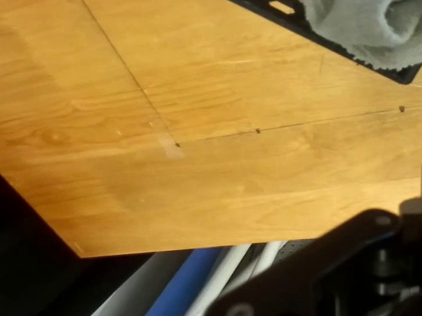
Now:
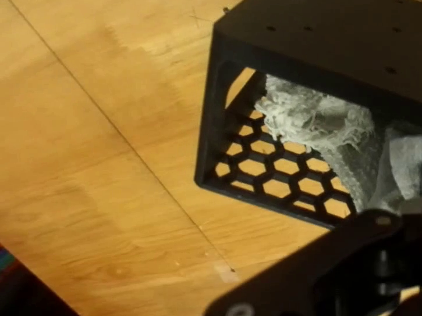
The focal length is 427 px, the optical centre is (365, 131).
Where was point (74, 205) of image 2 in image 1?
[6, 52]
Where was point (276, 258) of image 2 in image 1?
[225, 134]
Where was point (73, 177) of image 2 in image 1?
[5, 17]
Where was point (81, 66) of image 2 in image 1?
out of view
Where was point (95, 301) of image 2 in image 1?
[29, 170]
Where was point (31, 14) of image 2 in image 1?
out of view
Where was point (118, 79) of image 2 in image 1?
out of view
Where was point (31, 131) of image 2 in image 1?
out of view
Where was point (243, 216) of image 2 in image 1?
[192, 82]
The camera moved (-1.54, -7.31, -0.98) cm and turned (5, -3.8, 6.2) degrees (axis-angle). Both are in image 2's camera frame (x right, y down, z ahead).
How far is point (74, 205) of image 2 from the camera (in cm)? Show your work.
In image 1: (6, 52)
Lens distortion: small
Corrected for the turn = (6, 52) rotated by (-5, 3.8, -6.2) degrees = (50, 128)
Parallax in y = 128 - 205 = -77 px
Pixels from centre = 128 - 131 = -3 px
Depth = (focal length * move down - pixels from centre * move ahead) / parallax = (427 * (-7.31) - (-3) * (-0.98)) / (-77) = (-3121.37 - 2.94) / (-77) = -3124.31 / (-77) = 40.6 cm
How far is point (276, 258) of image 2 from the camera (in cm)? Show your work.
In image 1: (225, 134)
Lens distortion: small
Corrected for the turn = (225, 134) rotated by (-5, 3.8, -6.2) degrees = (258, 184)
Parallax in y = 184 - 258 = -74 px
Pixels from centre = 184 - 131 = 53 px
Depth = (focal length * move down - pixels from centre * move ahead) / parallax = (427 * (-7.31) - 53 * (-0.98)) / (-74) = (-3121.37 - (-51.94)) / (-74) = -3069.43 / (-74) = 41.5 cm
